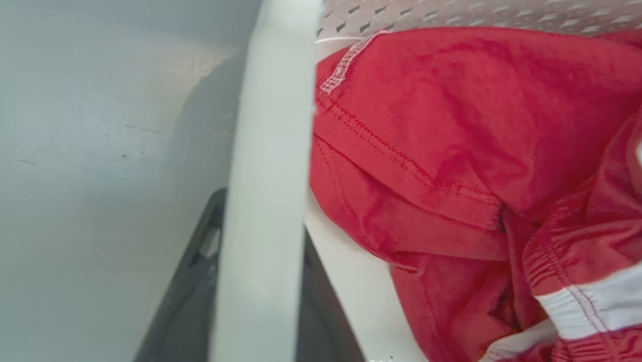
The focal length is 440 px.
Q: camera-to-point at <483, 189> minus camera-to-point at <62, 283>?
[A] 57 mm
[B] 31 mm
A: B
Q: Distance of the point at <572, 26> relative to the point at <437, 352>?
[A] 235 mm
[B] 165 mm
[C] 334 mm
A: B
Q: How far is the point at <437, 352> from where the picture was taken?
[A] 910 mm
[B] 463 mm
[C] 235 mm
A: C
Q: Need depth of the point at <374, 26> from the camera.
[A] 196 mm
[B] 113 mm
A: A
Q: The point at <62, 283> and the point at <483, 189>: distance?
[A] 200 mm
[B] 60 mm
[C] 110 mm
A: A
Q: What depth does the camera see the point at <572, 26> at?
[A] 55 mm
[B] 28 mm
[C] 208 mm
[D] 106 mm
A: C
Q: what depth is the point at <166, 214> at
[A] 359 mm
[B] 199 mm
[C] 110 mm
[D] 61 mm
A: B
